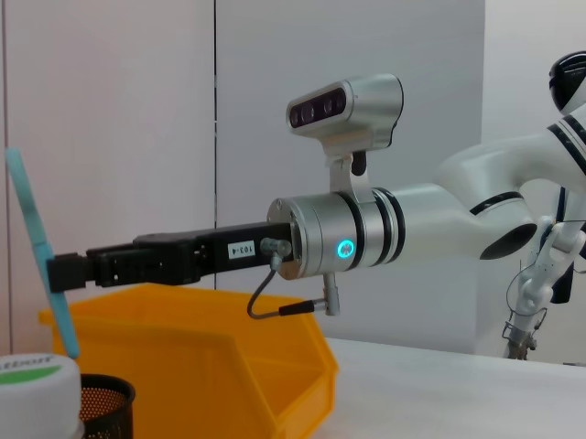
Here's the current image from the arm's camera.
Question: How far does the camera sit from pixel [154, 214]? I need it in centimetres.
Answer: 73.3 cm

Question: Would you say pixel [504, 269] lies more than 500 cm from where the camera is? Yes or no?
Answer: no

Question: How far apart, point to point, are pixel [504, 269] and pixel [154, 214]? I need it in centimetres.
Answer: 177.0 cm

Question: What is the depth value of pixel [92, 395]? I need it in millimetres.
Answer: 356 mm

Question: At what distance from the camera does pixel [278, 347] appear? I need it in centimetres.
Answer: 51.2 cm

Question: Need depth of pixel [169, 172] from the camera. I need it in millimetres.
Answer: 767 mm

